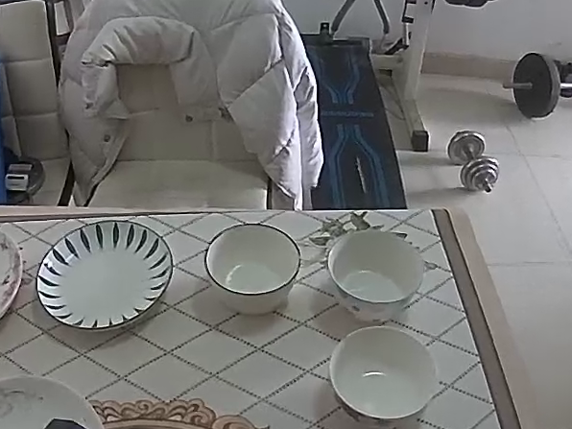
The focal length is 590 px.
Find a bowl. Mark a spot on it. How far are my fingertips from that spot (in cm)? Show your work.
Where the fingertips would meet: at (345, 418), depth ≈ 12.9 cm
Bowl: at (252, 259), depth ≈ 72.5 cm
Ahead = object depth - fingertip depth = 72.5 - 12.9 = 59.6 cm
Right of the fingertips ≈ -10.9 cm
Down from the fingertips ≈ -3.1 cm
Distance = sqrt(ahead^2 + right^2 + down^2) = sqrt(59.6^2 + (-10.9)^2 + (-3.1)^2) = 60.7 cm
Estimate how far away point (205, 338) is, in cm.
65.6
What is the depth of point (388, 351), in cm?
64.6
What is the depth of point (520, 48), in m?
2.471
